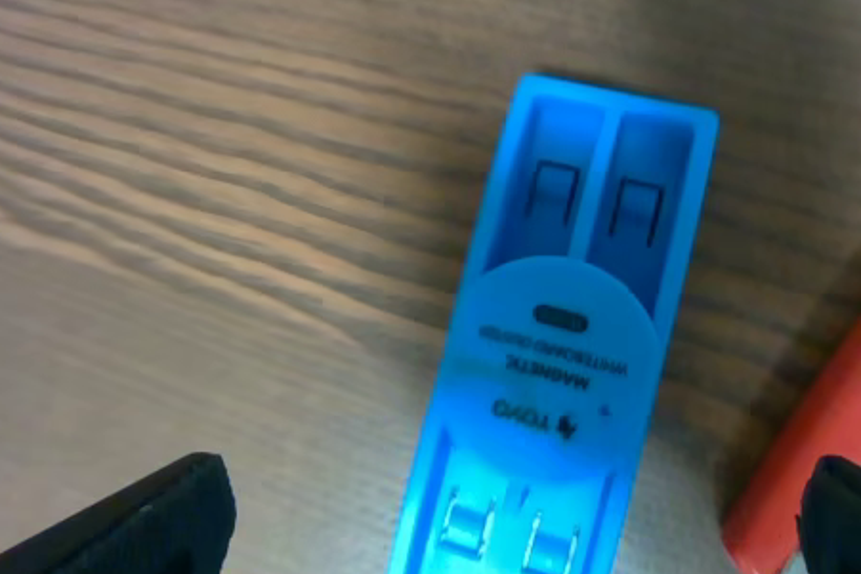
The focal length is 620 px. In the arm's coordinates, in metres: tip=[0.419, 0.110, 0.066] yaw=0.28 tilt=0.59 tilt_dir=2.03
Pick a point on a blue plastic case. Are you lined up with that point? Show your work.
Blue plastic case: at (550, 372)
Spot straight below the gripper: (532, 444)
Offset right in the image ≈ 0.004 m
Offset up in the image ≈ 0.018 m
Image right, in the arm's axes = (cos(yaw), sin(yaw)) = (cos(0.28), sin(0.28)) = (0.961, 0.276)
Image up, in the arm's axes = (-sin(yaw), cos(yaw)) = (-0.276, 0.961)
Move = offset right · image right + offset up · image up = 0.004 · (0.961, 0.276) + 0.018 · (-0.276, 0.961) = (-0.001, 0.018) m
Goal = tip + move = (0.419, 0.110) + (-0.001, 0.018) = (0.418, 0.128) m
Length of the move = √((-0.001)² + 0.018²) = 0.018 m
Lined up (within 0.02 m)? 0.018 < 0.02, so yes
